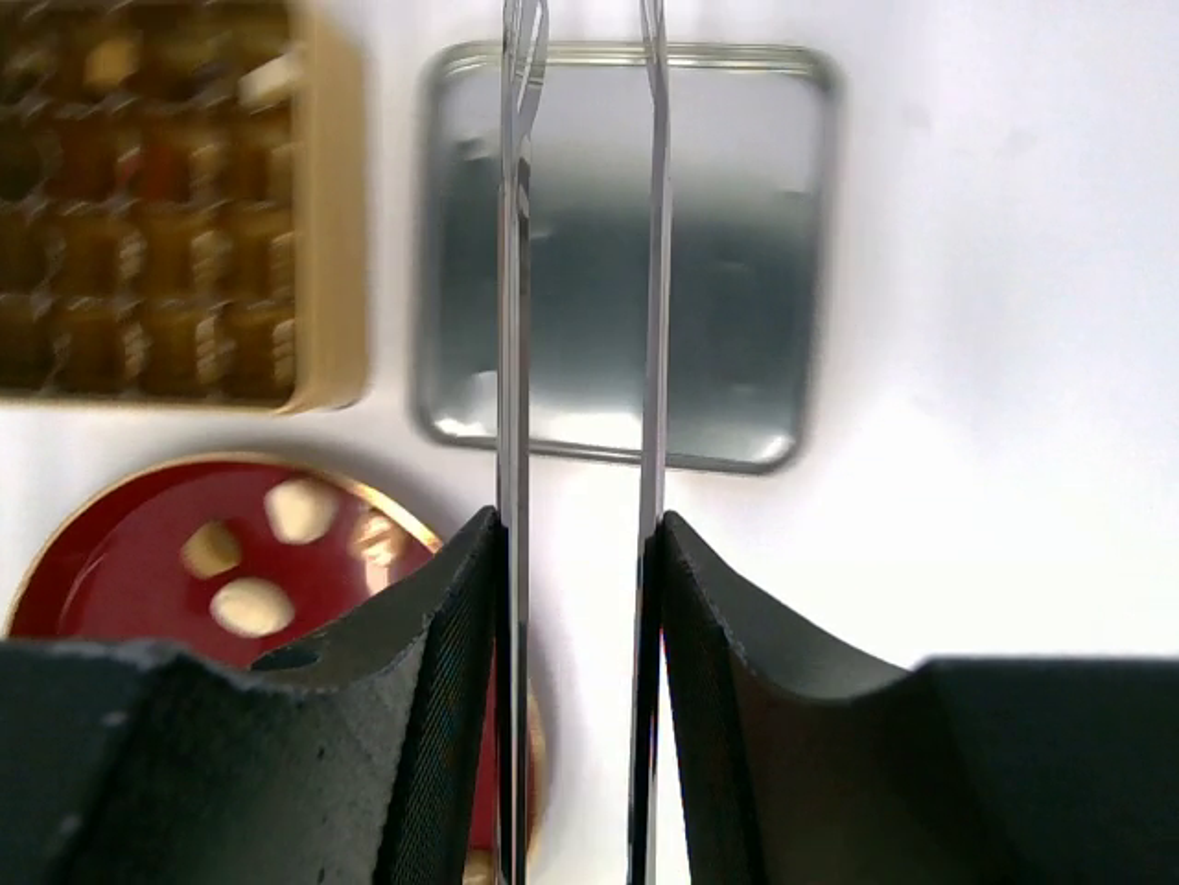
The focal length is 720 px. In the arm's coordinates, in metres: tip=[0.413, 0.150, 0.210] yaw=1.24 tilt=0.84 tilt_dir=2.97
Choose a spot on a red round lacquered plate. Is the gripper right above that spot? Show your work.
Red round lacquered plate: at (223, 554)
Where the gripper would land: (656, 461)
Offset right in the picture ≈ -0.222 m
Offset up in the picture ≈ -0.053 m
Picture right, in the arm's axes = (cos(yaw), sin(yaw)) = (cos(1.24), sin(1.24)) = (0.325, 0.946)
Picture up, in the arm's axes = (-sin(yaw), cos(yaw)) = (-0.946, 0.325)
Move = offset right · picture right + offset up · picture up = -0.222 · (0.325, 0.946) + (-0.053) · (-0.946, 0.325) = (-0.022, -0.227) m
Target = tip + move = (0.413, 0.150) + (-0.022, -0.227) = (0.391, -0.077) m
Length of the move = √((-0.022)² + (-0.227)²) = 0.228 m
Lined up (within 0.02 m)? 0.228 ≥ 0.02, so no
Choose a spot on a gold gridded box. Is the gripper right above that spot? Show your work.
Gold gridded box: at (181, 137)
Where the gripper would land: (656, 461)
Offset right in the picture ≈ -0.223 m
Offset up in the picture ≈ 0.150 m
Picture right, in the arm's axes = (cos(yaw), sin(yaw)) = (cos(1.24), sin(1.24)) = (0.325, 0.946)
Picture up, in the arm's axes = (-sin(yaw), cos(yaw)) = (-0.946, 0.325)
Move = offset right · picture right + offset up · picture up = -0.223 · (0.325, 0.946) + 0.150 · (-0.946, 0.325) = (-0.214, -0.162) m
Target = tip + move = (0.413, 0.150) + (-0.214, -0.162) = (0.199, -0.012) m
Length of the move = √((-0.214)² + (-0.162)²) = 0.268 m
Lined up (within 0.02 m)? 0.268 ≥ 0.02, so no
